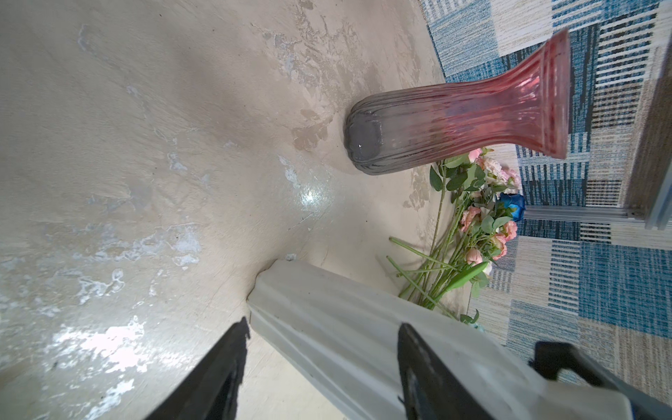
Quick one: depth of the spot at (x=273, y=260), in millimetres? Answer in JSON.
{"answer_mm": 258}
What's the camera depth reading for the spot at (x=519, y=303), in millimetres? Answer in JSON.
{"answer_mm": 731}
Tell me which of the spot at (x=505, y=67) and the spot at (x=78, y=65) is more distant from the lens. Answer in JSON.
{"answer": "spot at (x=505, y=67)"}
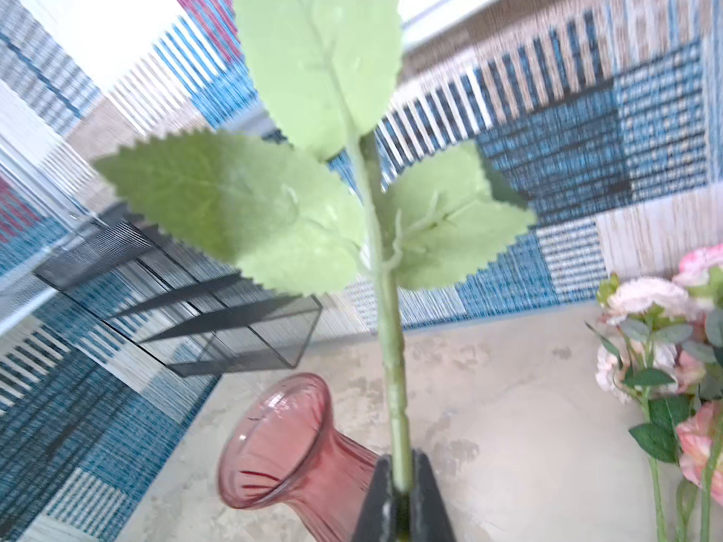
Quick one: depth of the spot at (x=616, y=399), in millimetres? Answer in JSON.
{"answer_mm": 354}
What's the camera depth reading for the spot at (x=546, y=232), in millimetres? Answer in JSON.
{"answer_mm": 450}
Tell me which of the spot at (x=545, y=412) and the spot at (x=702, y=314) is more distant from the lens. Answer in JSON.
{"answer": "spot at (x=545, y=412)"}
